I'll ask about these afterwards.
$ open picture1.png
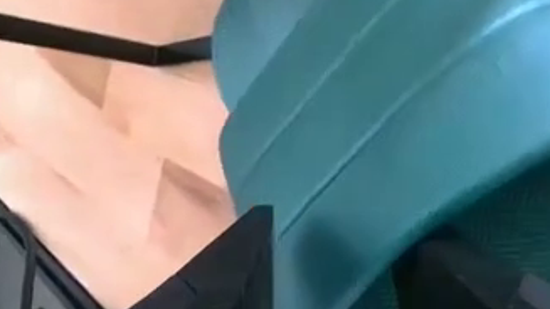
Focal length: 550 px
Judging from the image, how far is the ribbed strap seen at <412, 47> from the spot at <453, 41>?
0.8 centimetres
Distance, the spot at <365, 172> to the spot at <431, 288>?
2.5 centimetres
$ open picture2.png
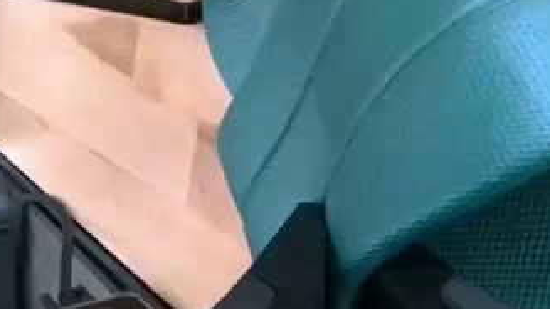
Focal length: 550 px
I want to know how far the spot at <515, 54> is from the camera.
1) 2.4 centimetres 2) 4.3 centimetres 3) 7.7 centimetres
3) 7.7 centimetres
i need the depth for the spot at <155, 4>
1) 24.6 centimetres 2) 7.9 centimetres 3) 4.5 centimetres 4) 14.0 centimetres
1) 24.6 centimetres
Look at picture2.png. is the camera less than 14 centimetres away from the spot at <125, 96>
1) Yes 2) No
2) No
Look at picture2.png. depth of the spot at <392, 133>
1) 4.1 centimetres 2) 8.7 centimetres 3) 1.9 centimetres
2) 8.7 centimetres
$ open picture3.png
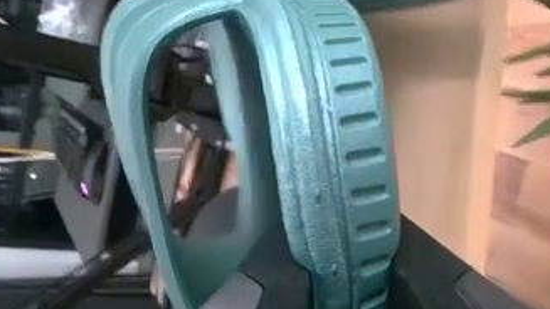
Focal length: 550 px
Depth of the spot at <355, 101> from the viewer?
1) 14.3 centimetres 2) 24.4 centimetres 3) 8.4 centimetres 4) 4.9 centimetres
3) 8.4 centimetres
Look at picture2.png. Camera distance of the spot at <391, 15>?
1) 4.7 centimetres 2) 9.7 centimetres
2) 9.7 centimetres
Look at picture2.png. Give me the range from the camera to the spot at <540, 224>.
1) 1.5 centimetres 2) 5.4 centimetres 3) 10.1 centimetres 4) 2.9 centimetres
3) 10.1 centimetres
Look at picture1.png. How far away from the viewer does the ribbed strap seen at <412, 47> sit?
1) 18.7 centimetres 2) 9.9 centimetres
2) 9.9 centimetres
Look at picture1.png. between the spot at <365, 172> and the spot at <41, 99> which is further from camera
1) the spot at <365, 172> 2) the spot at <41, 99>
2) the spot at <41, 99>
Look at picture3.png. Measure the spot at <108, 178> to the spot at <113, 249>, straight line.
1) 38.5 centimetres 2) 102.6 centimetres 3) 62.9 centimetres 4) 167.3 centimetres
1) 38.5 centimetres
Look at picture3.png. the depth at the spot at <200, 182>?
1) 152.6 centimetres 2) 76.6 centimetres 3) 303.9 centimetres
2) 76.6 centimetres
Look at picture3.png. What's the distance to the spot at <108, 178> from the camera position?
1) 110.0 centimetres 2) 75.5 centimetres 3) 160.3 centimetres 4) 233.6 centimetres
1) 110.0 centimetres
